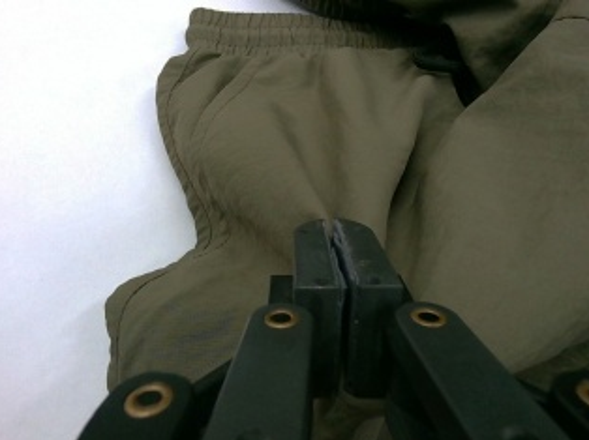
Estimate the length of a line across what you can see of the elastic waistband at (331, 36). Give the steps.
Real span ≈ 13.8 cm
Endpoints: (188, 29), (409, 41)
Apparent span = √((409 − 188)² + (41 − 29)²) = 221 px
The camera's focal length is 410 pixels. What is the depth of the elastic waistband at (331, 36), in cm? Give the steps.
Depth = focal length × real span ÷ apparent span = 410 × 13.8 ÷ 221 = 25.6 cm
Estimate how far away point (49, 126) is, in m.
0.217
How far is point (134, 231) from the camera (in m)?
0.187
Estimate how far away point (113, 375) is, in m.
0.143
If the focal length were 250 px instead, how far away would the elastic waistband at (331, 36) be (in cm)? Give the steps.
Depth = focal length × real span ÷ apparent span = 250 × 13.8 ÷ 221 = 15.6 cm
